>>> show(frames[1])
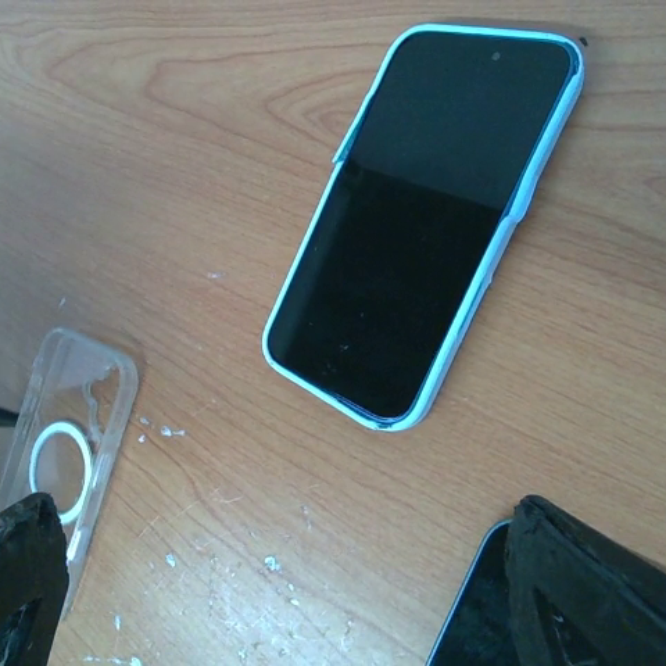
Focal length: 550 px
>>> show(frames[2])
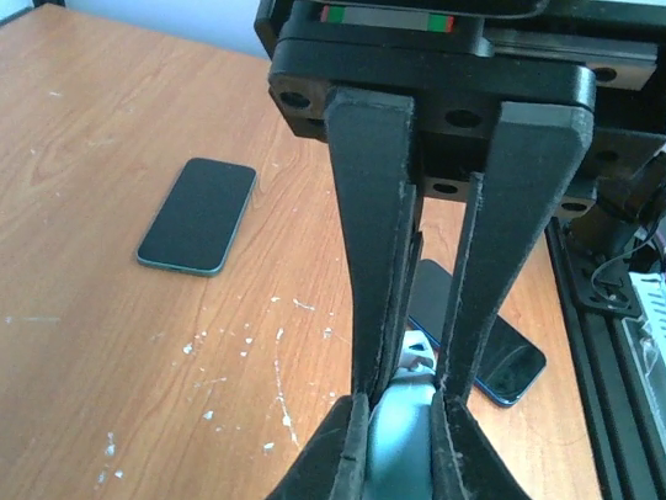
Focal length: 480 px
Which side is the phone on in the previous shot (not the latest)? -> Right.
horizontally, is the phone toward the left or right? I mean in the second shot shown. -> Left.
